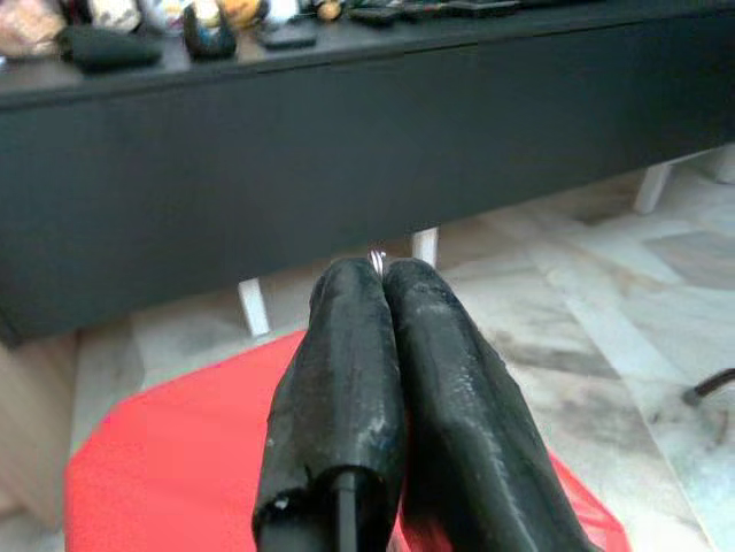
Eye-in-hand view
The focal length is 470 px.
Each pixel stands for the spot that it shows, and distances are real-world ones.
Please determine how far apart pixel 188,358 and pixel 579,439 are. Tell me briefly. ~28.4 in
Please determine how far apart pixel 687,29 and pixel 652,204 are. Tell me briefly. ~20.2 in
Please determine how far apart pixel 67,353 and pixel 671,331 are. Tell me briefly. ~46.8 in
